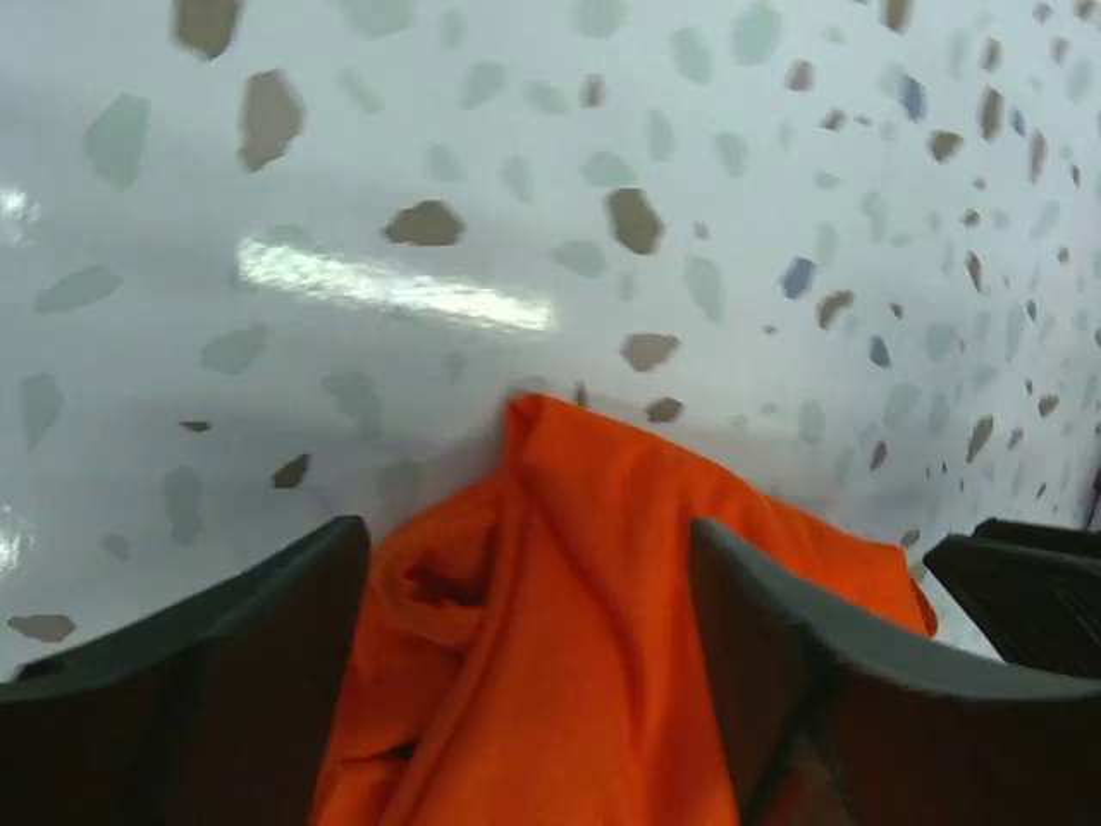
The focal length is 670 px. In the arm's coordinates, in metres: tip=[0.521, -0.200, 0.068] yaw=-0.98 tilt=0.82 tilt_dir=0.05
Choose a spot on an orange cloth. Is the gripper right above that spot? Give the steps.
Orange cloth: pixel (528, 653)
Where the gripper would land: (489, 506)
Error right in the picture ≈ 0.004 m
Error up in the picture ≈ -0.035 m
Picture right, in the arm's axes = (cos(yaw), sin(yaw)) = (cos(-0.98), sin(-0.98)) = (0.557, -0.830)
Picture up, in the arm's axes = (-sin(yaw), cos(yaw)) = (0.830, 0.557)
Move = error right × picture right + error up × picture up = 0.004 × (0.557, -0.830) + (-0.035) × (0.830, 0.557) = (-0.027, -0.023) m
New position = tip + move = (0.521, -0.200) + (-0.027, -0.023) = (0.494, -0.223) m
Length of the move = √((-0.027)² + (-0.023)²) = 0.035 m
Lined up (within 0.02 m)? 0.035 ≥ 0.02, so no
